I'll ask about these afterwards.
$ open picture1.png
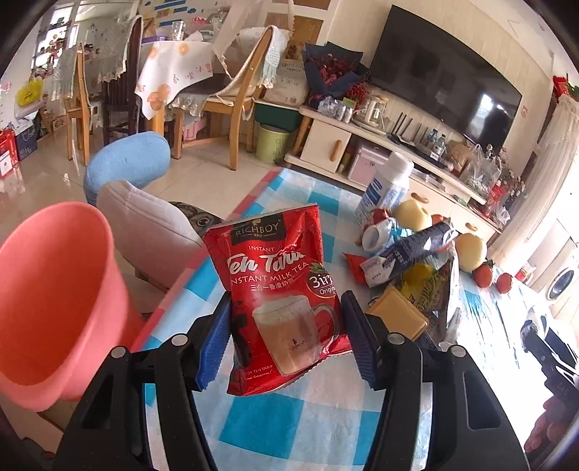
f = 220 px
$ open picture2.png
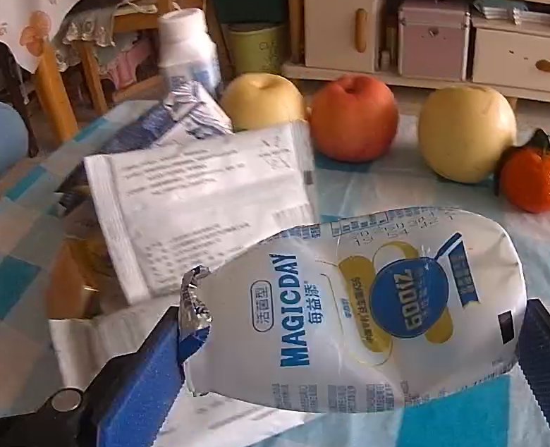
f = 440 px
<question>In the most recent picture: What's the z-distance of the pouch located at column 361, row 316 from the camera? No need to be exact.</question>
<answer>10 centimetres</answer>
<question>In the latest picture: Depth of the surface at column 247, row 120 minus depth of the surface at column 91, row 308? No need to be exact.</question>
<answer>11 centimetres</answer>
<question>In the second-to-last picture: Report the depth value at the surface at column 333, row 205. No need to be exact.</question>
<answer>39 centimetres</answer>
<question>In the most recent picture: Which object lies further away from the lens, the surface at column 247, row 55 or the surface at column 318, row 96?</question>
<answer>The surface at column 247, row 55</answer>
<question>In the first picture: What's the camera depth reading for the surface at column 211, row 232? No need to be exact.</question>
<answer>13 centimetres</answer>
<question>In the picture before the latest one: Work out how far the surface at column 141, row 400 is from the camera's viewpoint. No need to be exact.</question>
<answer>5 centimetres</answer>
